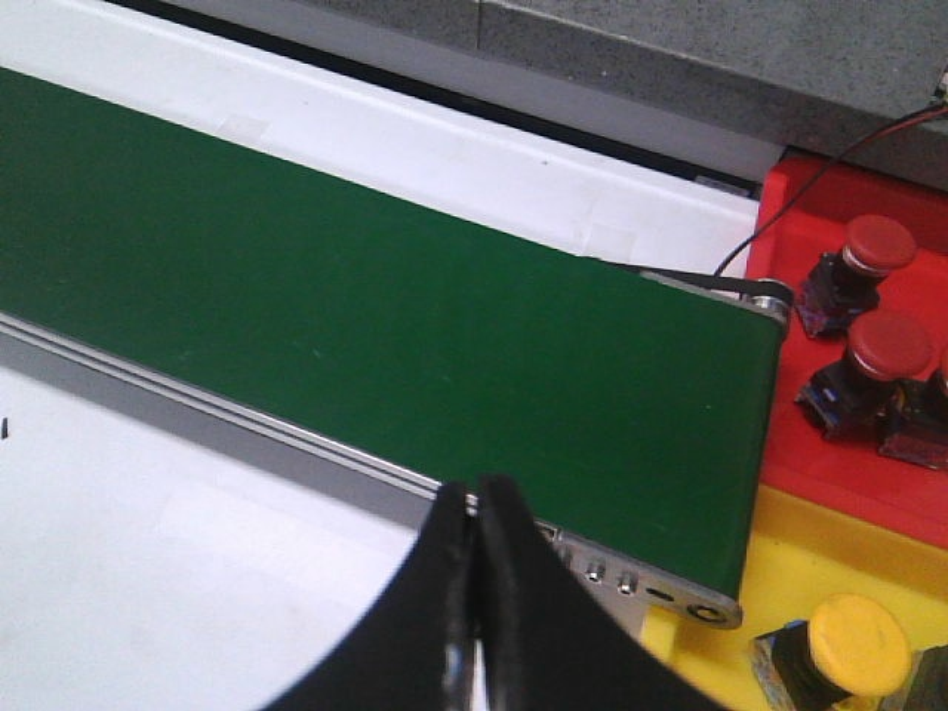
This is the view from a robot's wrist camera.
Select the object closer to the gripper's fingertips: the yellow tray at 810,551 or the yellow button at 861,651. yellow button
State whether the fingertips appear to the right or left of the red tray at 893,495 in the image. left
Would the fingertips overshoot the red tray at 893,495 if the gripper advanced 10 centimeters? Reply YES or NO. NO
